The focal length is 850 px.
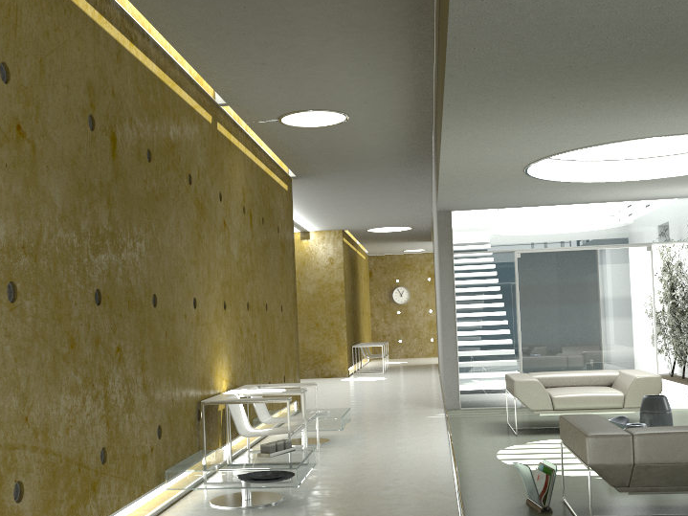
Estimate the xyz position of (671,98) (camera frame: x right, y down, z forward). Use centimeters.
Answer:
(226, -110, 597)

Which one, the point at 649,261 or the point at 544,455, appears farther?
the point at 649,261

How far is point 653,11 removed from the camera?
4238 millimetres

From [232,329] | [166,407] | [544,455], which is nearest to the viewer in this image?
[166,407]

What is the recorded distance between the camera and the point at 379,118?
872cm

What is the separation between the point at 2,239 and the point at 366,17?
3.08 meters

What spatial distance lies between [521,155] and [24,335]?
5185 mm

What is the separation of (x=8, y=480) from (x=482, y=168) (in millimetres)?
5887

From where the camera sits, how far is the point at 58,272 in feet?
14.2

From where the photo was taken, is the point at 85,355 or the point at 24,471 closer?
the point at 24,471

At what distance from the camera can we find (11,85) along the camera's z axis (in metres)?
3.95

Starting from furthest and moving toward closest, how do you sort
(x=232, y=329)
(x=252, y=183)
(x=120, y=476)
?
(x=252, y=183) > (x=232, y=329) > (x=120, y=476)

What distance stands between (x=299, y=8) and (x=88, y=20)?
138cm

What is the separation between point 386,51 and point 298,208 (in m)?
8.71

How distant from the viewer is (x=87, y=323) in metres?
4.64

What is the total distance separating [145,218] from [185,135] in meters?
1.29

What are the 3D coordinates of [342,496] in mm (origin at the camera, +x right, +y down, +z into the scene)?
(-14, 1709, 6012)

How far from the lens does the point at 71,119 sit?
4.60 metres

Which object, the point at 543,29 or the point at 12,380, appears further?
the point at 543,29

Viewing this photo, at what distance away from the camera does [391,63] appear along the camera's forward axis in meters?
6.90

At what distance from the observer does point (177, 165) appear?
6.54m

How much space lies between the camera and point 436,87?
7.63 metres

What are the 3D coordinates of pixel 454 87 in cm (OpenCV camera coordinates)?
(69, -107, 544)
